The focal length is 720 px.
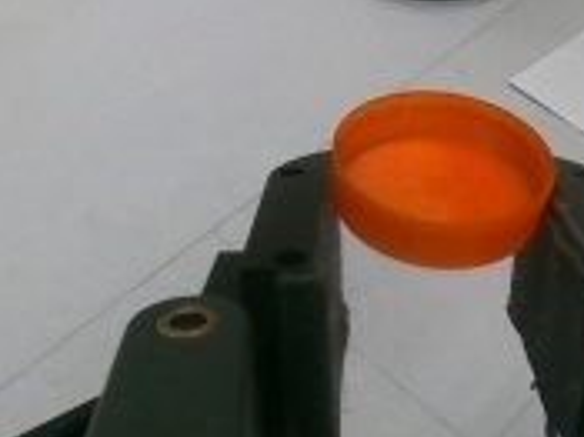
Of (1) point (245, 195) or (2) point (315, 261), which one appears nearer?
(2) point (315, 261)

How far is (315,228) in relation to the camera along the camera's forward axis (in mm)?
91

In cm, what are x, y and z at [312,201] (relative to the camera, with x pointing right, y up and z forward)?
(0.3, 0.2, 9.9)

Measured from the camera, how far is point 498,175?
10.7 cm

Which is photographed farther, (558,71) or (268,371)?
(558,71)

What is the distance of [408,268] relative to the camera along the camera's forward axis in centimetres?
17.7

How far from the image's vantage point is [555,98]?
210 mm

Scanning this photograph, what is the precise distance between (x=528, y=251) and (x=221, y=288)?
0.153 ft

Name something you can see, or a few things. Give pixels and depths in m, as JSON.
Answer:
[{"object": "orange cap", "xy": [442, 181], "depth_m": 0.107}]

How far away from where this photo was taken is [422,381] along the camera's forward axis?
0.156 m

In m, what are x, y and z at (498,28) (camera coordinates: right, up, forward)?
(0.068, 0.062, 0.234)

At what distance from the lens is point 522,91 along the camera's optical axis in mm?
213

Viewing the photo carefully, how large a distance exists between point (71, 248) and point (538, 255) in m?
0.131

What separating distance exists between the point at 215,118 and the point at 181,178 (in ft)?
0.082

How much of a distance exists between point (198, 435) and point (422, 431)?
9.7 cm

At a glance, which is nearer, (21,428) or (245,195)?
(21,428)

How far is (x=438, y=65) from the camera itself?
226 mm

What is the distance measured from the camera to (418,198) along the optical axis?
10.4 centimetres
